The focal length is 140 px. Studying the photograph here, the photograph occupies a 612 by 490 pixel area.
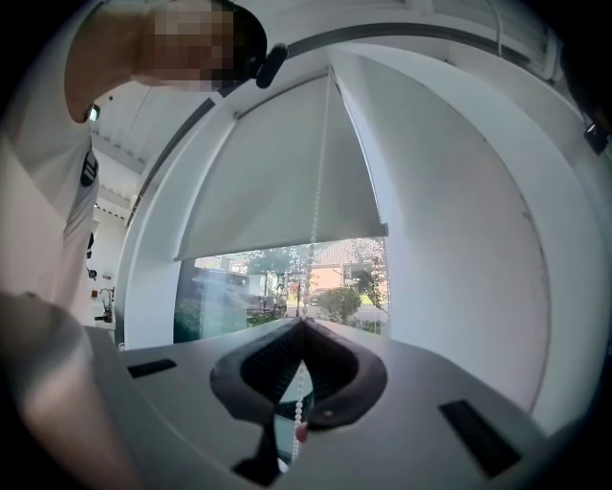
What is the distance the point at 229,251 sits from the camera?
1.198 feet

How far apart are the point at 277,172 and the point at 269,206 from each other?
4.54 inches

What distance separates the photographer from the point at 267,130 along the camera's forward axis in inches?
20.44

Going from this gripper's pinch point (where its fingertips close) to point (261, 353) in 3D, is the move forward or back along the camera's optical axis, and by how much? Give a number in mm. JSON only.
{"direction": "back", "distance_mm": 44}

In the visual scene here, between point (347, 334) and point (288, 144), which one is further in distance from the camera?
point (288, 144)

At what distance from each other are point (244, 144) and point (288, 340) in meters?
0.763

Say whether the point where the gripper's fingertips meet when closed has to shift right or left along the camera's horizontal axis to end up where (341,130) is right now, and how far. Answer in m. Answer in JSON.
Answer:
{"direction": "right", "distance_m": 0.110}

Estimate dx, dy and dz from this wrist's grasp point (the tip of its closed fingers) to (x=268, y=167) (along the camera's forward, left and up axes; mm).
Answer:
(307, 115, 299)

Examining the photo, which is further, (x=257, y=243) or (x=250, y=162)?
(x=250, y=162)

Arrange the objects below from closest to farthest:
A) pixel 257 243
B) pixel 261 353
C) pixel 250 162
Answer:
pixel 261 353, pixel 257 243, pixel 250 162

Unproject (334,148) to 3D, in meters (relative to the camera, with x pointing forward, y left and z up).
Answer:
(0.337, -0.072, 0.258)

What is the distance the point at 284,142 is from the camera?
43.3 centimetres

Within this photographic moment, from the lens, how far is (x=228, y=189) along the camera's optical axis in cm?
46.7

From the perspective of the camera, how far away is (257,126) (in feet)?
1.890

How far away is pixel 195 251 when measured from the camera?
0.434 meters

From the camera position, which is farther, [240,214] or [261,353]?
[240,214]

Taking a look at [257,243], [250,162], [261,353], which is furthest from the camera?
[250,162]

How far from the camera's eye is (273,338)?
0.074m

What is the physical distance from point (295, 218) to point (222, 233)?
0.245 metres

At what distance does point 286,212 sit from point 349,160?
0.199m

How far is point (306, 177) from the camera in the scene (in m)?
0.341

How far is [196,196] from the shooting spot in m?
0.570

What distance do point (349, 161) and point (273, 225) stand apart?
9.44 inches

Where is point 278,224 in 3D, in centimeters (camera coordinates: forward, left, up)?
(32.7, 6.5, 5.0)

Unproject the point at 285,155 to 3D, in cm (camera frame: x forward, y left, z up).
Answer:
(40.4, 6.7, 28.1)

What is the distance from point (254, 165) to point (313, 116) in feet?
0.945

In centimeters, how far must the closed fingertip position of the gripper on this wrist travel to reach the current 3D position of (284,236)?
22.1
